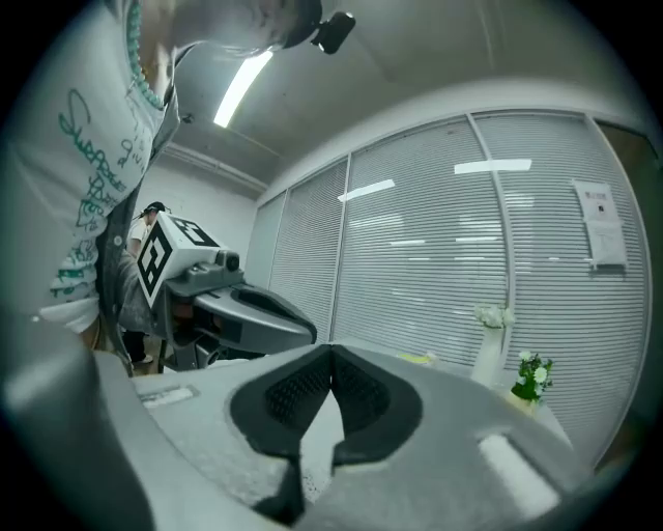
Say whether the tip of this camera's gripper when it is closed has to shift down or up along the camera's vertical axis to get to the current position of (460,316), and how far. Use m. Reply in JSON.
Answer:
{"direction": "down", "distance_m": 0.219}

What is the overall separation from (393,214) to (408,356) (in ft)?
3.03

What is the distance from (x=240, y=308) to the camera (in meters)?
0.11

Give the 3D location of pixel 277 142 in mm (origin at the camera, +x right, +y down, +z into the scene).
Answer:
(-1135, -2472, 2562)

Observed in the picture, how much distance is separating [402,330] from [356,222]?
2.894 feet

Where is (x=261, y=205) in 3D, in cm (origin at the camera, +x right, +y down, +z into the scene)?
(-146.6, -121.9, 290.2)

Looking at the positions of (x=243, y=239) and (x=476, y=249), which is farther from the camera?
(x=243, y=239)

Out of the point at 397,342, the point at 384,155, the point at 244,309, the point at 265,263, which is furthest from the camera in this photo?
the point at 265,263

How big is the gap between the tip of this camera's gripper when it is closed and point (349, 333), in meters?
1.10

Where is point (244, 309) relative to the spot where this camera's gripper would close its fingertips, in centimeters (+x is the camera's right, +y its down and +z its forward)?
(-6.4, -1.8, 0.7)

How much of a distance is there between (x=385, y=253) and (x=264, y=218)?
242.3cm

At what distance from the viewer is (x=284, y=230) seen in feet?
6.68

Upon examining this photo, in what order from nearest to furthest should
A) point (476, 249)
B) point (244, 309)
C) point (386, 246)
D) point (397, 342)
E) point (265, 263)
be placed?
point (244, 309) → point (476, 249) → point (397, 342) → point (386, 246) → point (265, 263)

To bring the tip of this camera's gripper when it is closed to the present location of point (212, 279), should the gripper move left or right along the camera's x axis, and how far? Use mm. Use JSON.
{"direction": "left", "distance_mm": 107}

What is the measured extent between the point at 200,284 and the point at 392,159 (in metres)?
1.52

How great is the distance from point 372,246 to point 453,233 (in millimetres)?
545

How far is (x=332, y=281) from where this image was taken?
1317mm

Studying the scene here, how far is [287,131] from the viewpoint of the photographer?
232.3 cm

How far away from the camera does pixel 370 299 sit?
1.06 metres

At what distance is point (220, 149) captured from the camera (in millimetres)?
2294

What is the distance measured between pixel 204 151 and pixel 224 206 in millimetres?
1202

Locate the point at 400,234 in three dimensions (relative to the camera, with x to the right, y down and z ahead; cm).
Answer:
(45.2, -21.0, 100.4)

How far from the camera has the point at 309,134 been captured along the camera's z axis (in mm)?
2266

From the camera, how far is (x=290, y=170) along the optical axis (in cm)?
236.0

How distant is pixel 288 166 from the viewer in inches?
96.99

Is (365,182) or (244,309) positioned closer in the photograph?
(244,309)

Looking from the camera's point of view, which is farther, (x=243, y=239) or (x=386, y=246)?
(x=243, y=239)
